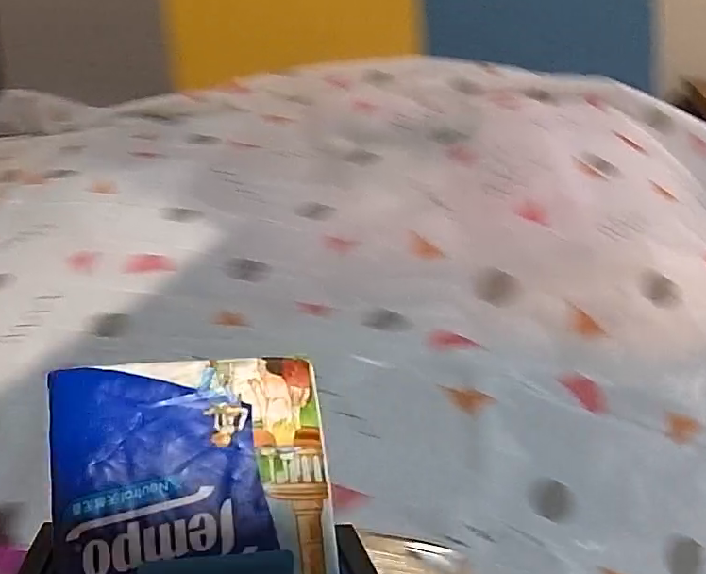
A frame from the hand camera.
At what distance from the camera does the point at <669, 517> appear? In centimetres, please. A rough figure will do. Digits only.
32
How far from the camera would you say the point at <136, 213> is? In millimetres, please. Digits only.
547
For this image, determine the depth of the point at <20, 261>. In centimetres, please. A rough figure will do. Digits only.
49
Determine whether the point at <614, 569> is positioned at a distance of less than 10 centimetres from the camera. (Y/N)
N.
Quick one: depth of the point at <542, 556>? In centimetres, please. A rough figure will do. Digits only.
30
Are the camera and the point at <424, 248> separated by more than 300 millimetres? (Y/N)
Y.
